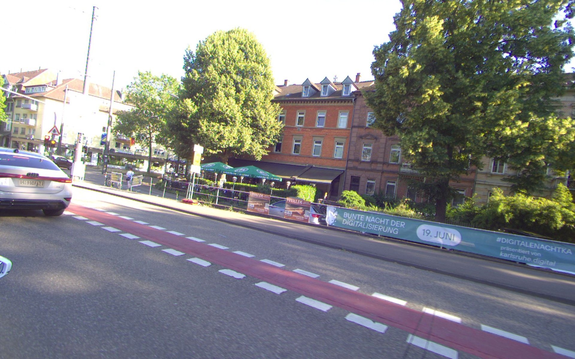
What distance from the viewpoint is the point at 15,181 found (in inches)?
230

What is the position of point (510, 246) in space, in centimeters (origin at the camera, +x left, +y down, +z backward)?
(-653, 167, -870)

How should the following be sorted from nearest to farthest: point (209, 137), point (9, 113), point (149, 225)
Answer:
point (149, 225)
point (209, 137)
point (9, 113)

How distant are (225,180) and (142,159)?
4135 cm

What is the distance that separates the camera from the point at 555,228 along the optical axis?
1931 centimetres

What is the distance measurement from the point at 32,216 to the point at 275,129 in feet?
108

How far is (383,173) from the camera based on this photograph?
31.6 metres

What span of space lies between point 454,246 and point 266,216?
716 cm

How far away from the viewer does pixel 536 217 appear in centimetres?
1941

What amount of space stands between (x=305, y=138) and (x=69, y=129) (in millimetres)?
50243

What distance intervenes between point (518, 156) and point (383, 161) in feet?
60.7

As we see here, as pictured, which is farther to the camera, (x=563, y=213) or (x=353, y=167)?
(x=353, y=167)

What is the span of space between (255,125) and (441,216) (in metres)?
23.0

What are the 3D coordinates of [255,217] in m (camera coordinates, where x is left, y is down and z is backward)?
(1.43, 1.24, -12.64)

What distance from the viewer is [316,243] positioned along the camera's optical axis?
29.0 feet

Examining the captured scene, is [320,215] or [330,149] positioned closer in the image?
[320,215]

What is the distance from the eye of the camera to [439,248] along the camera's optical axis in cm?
969

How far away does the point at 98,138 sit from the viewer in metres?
61.5

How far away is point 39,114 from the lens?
56.1 meters

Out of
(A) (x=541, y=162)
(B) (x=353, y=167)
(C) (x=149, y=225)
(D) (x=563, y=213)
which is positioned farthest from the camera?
(B) (x=353, y=167)

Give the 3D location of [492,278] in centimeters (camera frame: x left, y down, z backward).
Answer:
(-471, 203, -682)

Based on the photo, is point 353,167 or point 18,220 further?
point 353,167

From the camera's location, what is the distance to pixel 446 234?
31.3 feet
